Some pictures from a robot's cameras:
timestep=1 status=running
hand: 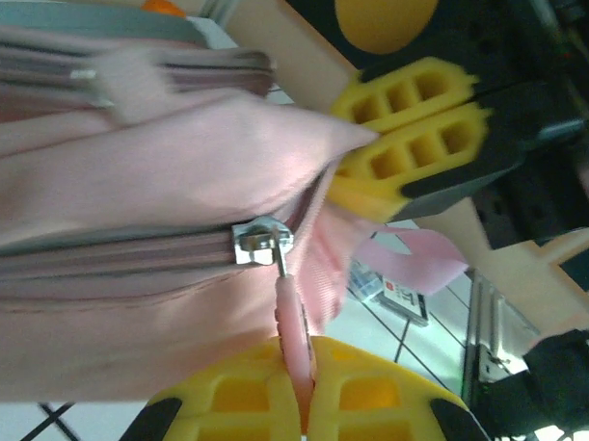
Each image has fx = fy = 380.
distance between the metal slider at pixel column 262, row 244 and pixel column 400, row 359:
39.2 cm.
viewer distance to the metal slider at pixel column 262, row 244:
10.1 cm.
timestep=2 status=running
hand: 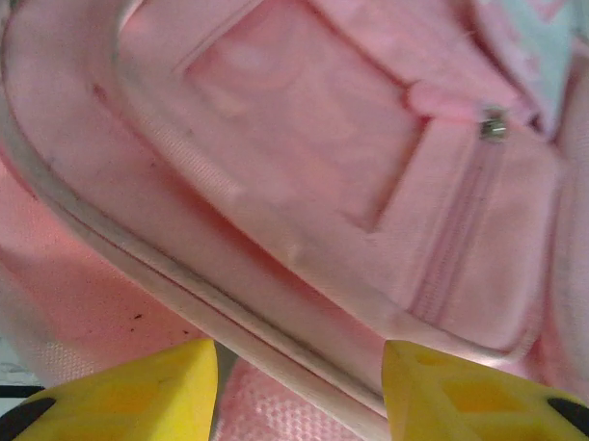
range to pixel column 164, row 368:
7.5 cm.
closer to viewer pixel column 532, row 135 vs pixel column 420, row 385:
Pixel column 420, row 385.
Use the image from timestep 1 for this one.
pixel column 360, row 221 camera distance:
15.4 cm.
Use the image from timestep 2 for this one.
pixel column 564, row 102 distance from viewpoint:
19.2 cm.
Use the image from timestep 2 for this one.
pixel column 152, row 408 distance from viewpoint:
6.1 cm.
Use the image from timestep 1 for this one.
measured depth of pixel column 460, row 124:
12.8 cm.
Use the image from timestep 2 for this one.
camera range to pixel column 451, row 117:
15.9 cm.
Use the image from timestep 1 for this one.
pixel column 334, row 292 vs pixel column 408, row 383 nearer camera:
Pixel column 408, row 383.
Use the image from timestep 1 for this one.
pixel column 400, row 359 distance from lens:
43.7 cm.
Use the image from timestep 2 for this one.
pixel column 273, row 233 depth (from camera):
11.2 cm.
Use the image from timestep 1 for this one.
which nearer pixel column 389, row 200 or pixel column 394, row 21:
Pixel column 389, row 200.
